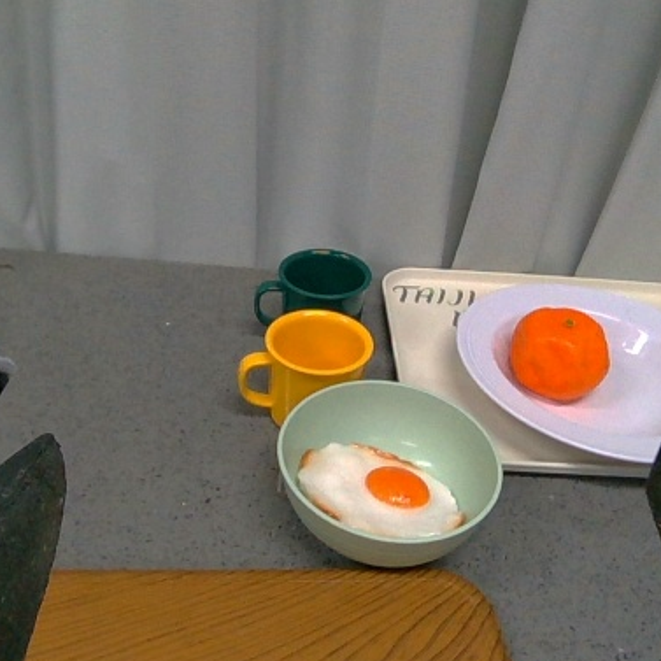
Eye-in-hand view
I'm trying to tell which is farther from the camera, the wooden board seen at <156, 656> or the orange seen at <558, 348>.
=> The orange
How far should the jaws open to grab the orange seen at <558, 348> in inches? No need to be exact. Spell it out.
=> Three inches
